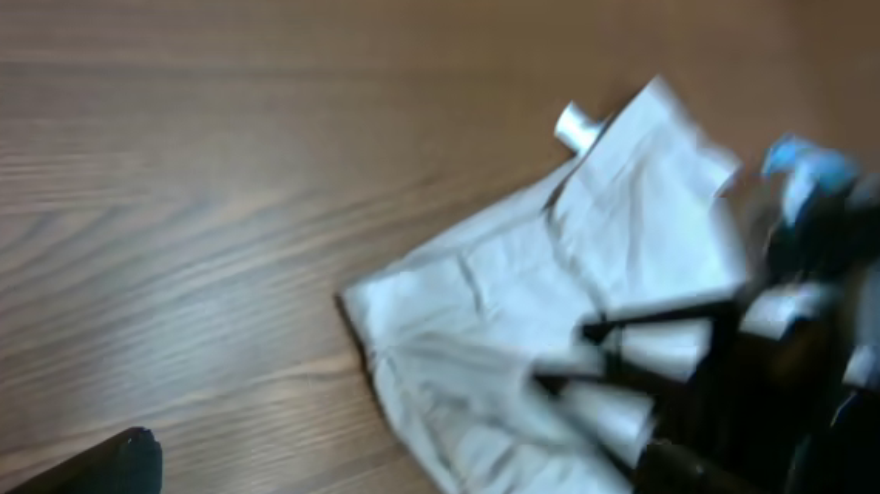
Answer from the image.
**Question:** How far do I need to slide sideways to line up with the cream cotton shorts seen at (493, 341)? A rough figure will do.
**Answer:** The side-to-side move that centers the gripper on the cream cotton shorts seen at (493, 341) is 7 cm to the right.

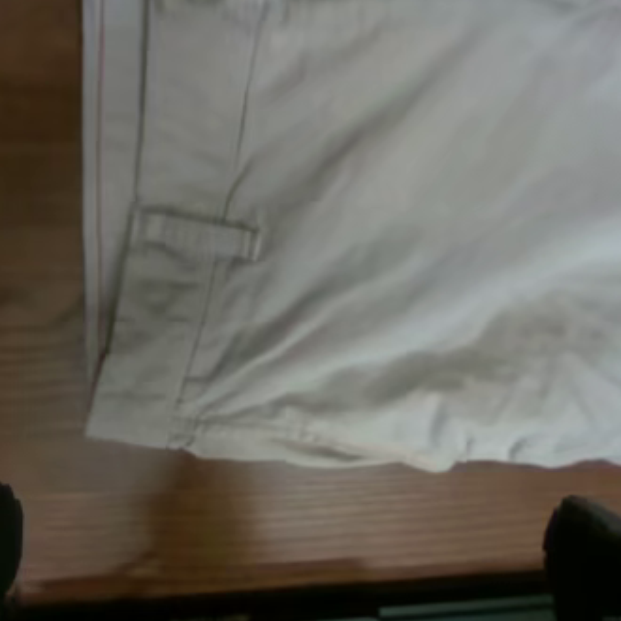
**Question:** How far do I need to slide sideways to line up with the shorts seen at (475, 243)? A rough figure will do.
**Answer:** The side-to-side move that centers the gripper on the shorts seen at (475, 243) is 9 cm to the right.

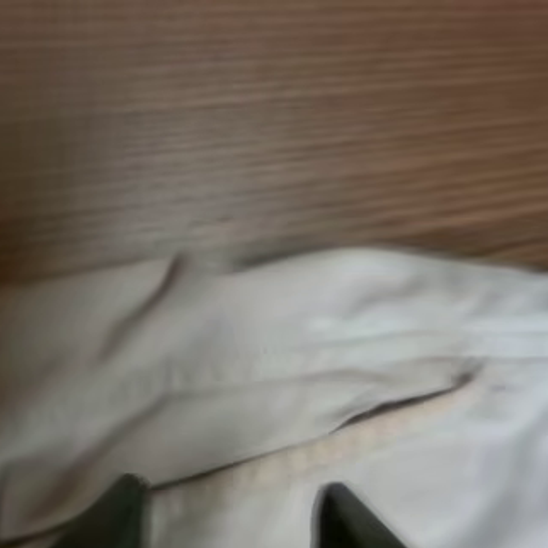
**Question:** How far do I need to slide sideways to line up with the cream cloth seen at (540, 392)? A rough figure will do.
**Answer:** The side-to-side move that centers the gripper on the cream cloth seen at (540, 392) is 11 cm to the right.

